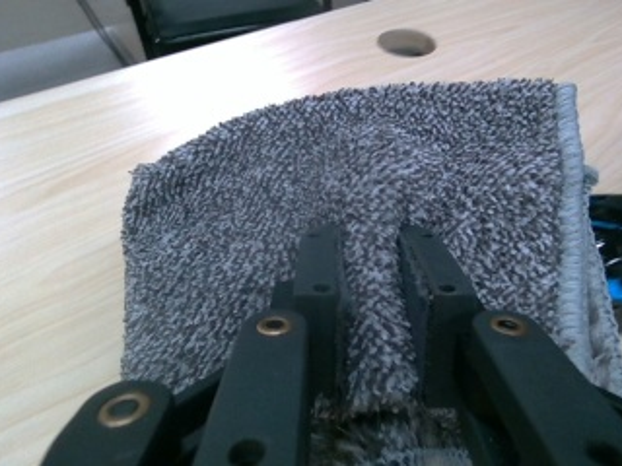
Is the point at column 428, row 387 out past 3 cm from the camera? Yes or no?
Yes
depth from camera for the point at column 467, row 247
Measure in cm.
~9.7 cm
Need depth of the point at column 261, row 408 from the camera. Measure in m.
~0.053 m
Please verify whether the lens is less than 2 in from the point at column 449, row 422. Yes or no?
No
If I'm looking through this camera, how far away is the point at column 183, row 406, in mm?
~65 mm
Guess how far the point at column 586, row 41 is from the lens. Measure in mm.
~348 mm
